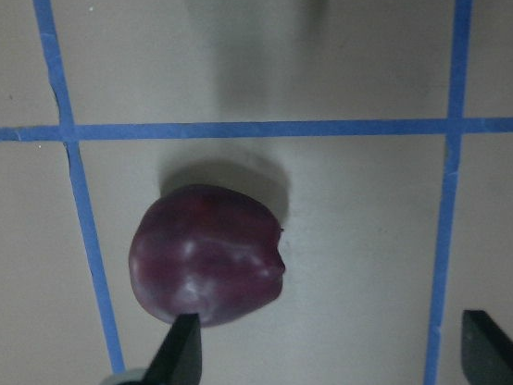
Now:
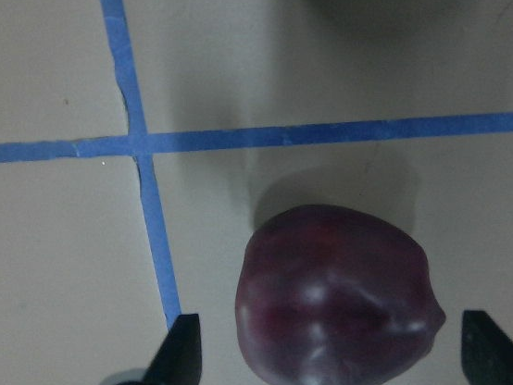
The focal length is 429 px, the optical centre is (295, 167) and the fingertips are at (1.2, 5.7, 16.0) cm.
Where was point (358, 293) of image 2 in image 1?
[219, 248]
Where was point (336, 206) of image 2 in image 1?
[223, 187]
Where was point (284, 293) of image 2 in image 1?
[163, 247]
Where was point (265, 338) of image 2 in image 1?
[147, 279]
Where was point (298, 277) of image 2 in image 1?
[175, 235]
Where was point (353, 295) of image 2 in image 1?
[215, 249]
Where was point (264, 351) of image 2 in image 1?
[147, 289]
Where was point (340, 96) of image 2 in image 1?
[223, 102]
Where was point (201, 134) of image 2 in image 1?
[116, 127]
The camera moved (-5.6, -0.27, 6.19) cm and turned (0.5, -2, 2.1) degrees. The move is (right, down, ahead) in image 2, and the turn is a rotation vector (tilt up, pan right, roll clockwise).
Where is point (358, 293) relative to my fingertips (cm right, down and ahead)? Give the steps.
Same point in image 1: (219, 248)
Lens distortion: small
With the camera's turn undone = (219, 248) rotated by (-0.5, 2, -2.1) degrees = (237, 254)
Parallax in x = 237 - 358 = -121 px
Pixels from centre = 237 - 295 = -58 px
Depth = (focal length · move right - pixels from centre · move ahead) / parallax = (429 · (-5.6) - (-58) · 6.19) / (-121) = (-2402.4 - (-359.02)) / (-121) = -2043.38 / (-121) = 16.9 cm
Right of the camera = (x - centre x) · depth / focal length = (358 - 295) · 16.9 / 429 = 2.5 cm
Down from the camera = (y - centre y) · depth / focal length = (293 - 167) · 16.9 / 429 = 5.0 cm
From the fingertips = (right, down, depth) - fingertips = (2.5, 5.0, 16.9) - (1.2, 5.7, 16.0) = (1.3, -0.7, 0.9) cm
Would closing now pinch that exact spot? maybe
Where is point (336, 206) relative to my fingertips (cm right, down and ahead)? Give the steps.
Same point in image 1: (223, 187)
Lens distortion: small
With the camera's turn undone = (223, 187) rotated by (-0.5, 2, -2.1) degrees = (239, 193)
Parallax in x = 239 - 336 = -97 px
Pixels from centre = 239 - 295 = -56 px
Depth = (focal length · move right - pixels from centre · move ahead) / parallax = (429 · (-5.6) - (-56) · 6.19) / (-97) = (-2402.4 - (-346.64)) / (-97) = -2055.76 / (-97) = 21.2 cm
Right of the camera = (x - centre x) · depth / focal length = (336 - 295) · 21.2 / 429 = 2.0 cm
Down from the camera = (y - centre y) · depth / focal length = (206 - 167) · 21.2 / 429 = 1.9 cm
From the fingertips = (right, down, depth) - fingertips = (2.0, 1.9, 21.2) - (1.2, 5.7, 16.0) = (0.8, -3.8, 5.2) cm
Would closing now pinch that exact spot? no
